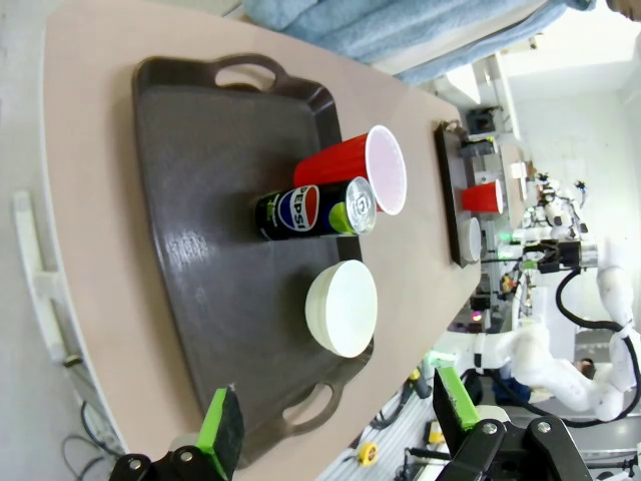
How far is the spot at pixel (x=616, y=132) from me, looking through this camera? 3.519 metres
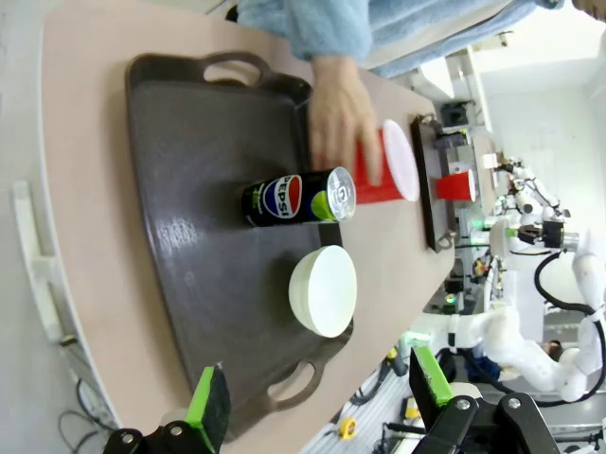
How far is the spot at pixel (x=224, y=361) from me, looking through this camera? 0.338 metres
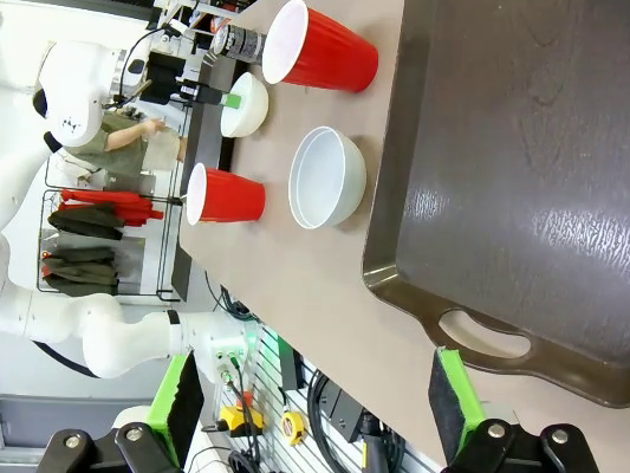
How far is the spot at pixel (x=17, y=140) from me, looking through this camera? 3.480 metres
